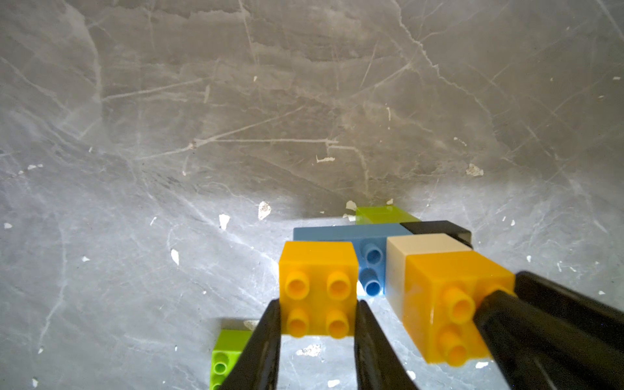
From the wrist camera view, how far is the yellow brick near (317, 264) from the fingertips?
The Euclidean distance from the gripper fingertips to the yellow brick near (317, 264) is 1.0 in.
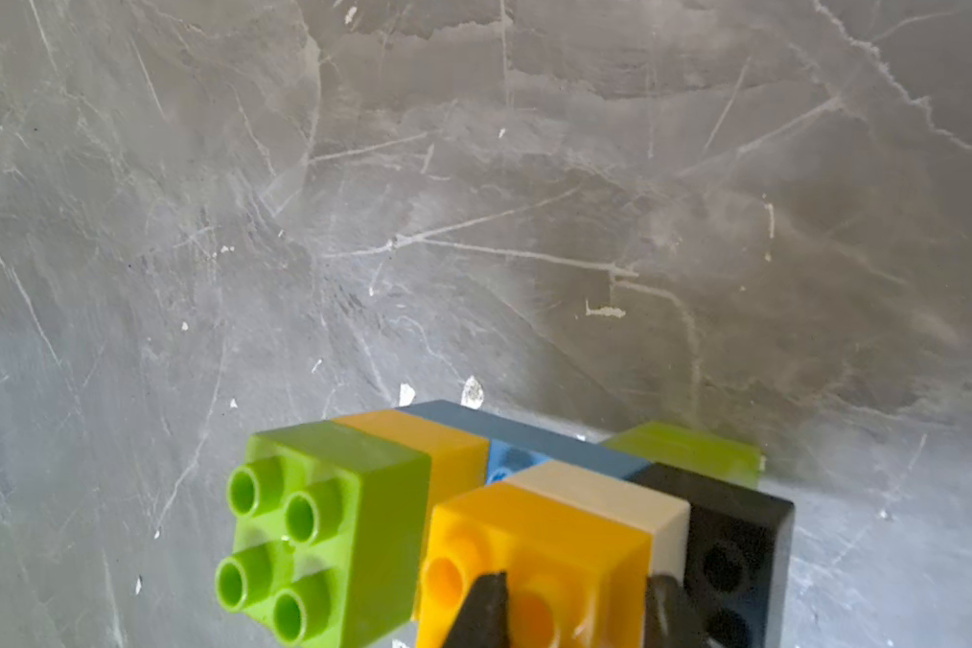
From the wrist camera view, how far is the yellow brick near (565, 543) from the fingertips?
The Euclidean distance from the gripper fingertips to the yellow brick near (565, 543) is 0.5 in.
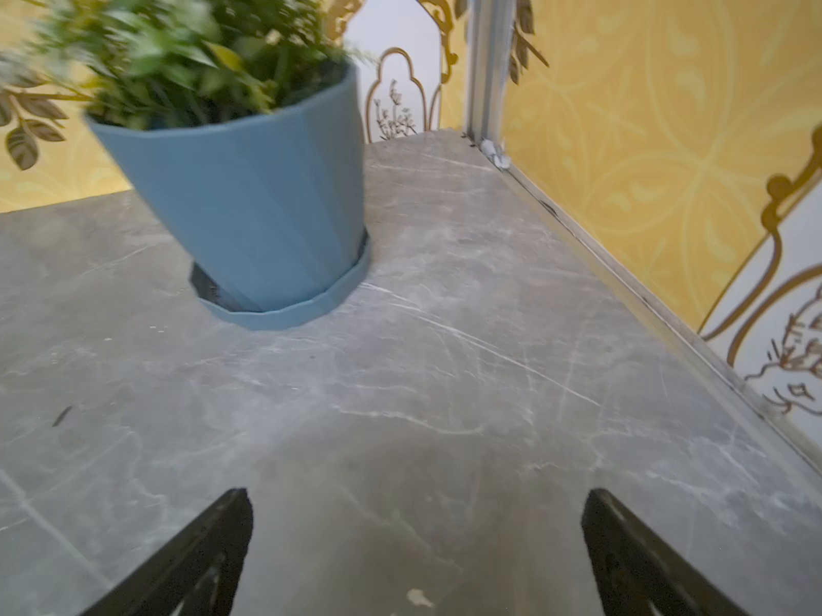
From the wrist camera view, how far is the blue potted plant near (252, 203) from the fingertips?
The Euclidean distance from the gripper fingertips to the blue potted plant near (252, 203) is 5.8 in.
